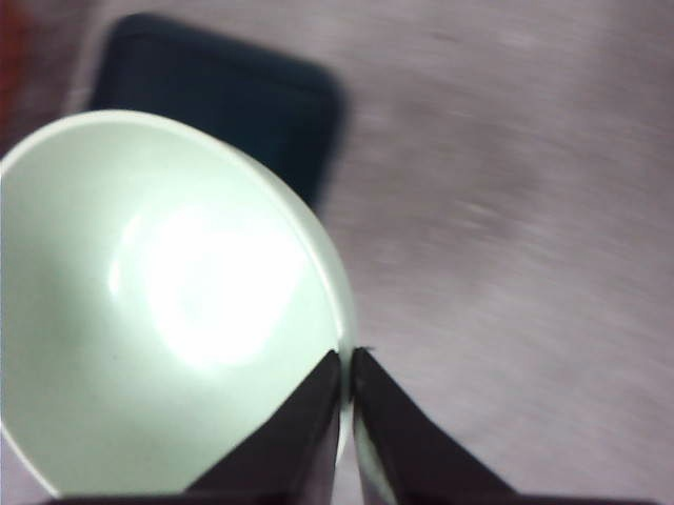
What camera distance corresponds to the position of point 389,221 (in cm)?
27.5

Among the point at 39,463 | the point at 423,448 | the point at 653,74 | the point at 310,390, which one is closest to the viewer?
the point at 423,448

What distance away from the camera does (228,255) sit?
169 millimetres

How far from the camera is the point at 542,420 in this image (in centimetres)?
26.1

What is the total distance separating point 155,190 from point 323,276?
0.078m

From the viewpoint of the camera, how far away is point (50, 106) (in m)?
0.311

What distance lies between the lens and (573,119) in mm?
259

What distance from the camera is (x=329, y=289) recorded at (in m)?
0.117

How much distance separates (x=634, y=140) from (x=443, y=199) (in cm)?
10.3

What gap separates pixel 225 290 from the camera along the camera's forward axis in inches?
6.83

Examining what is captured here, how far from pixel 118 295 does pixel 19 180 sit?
5.3cm

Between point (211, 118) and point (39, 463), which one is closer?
point (39, 463)

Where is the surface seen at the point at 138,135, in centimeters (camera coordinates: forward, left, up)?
(13.8, 6.0, 3.4)

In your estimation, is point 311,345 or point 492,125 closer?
point 311,345

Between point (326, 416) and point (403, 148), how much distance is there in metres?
0.208

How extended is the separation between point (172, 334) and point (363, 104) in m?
0.169

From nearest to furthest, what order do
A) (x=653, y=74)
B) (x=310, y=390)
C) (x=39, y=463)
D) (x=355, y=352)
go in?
(x=310, y=390) < (x=355, y=352) < (x=39, y=463) < (x=653, y=74)

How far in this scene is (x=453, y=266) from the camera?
269 millimetres

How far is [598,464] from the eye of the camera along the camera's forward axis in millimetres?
256

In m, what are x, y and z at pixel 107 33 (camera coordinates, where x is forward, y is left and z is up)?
(0.305, 0.152, 0.139)

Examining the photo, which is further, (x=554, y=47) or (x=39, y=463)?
(x=554, y=47)

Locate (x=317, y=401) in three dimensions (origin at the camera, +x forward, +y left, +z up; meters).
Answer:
(0.094, 0.006, -0.030)

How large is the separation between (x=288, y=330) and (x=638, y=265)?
0.196 meters
